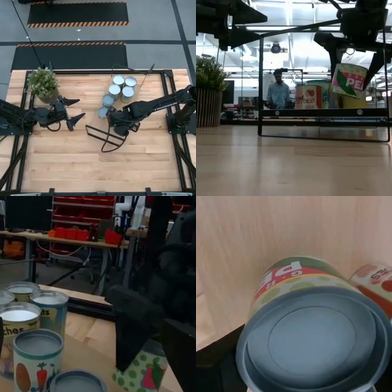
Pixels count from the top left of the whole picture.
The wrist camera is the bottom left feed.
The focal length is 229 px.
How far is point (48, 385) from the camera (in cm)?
28.9
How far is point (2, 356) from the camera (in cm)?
33.9
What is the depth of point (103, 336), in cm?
57.5
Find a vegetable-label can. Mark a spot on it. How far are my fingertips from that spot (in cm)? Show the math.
Where the fingertips would meet: pixel (87, 331), depth ≈ 11.0 cm
Vegetable-label can: pixel (38, 367), depth ≈ 27.3 cm
Forward = object depth − fingertip depth = 27.3 − 11.0 = 16.3 cm
Right of the fingertips ≈ -4.4 cm
Down from the fingertips ≈ 7.2 cm
Distance = √(forward² + right² + down²) = √(16.3² + (-4.4)² + 7.2²) = 18.4 cm
